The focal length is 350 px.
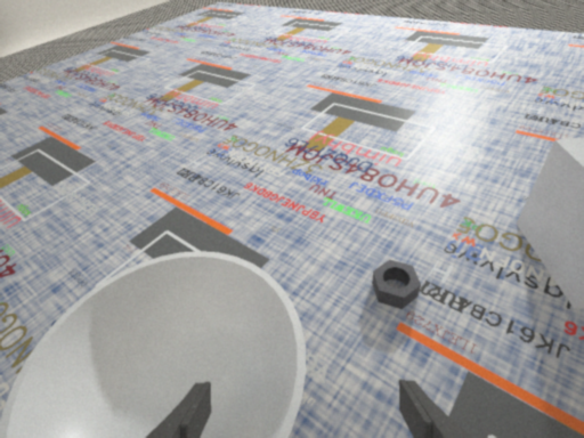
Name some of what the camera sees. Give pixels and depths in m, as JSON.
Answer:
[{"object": "nut", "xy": [399, 275], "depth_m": 0.173}, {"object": "bowl", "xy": [163, 351], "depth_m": 0.157}]

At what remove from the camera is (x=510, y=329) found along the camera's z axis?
15.2cm

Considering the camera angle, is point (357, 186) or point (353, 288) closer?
point (353, 288)

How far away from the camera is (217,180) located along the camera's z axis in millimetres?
253

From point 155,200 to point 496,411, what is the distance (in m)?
0.221

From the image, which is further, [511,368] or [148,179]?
[148,179]

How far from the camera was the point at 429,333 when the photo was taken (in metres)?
0.155

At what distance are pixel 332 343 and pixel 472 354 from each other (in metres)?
0.058

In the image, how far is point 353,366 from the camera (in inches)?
5.82

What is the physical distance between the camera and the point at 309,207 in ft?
0.729

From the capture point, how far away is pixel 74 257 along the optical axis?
0.212 meters

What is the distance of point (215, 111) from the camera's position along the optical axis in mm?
333

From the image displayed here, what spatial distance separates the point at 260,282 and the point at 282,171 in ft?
0.391

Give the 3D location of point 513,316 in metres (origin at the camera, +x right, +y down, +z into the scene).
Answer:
(0.098, 0.043, 0.156)

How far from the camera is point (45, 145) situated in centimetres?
31.9

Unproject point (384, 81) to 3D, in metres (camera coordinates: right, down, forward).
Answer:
(0.090, -0.132, 0.341)

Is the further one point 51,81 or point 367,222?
point 51,81

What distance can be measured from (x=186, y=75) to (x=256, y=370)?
0.362 metres
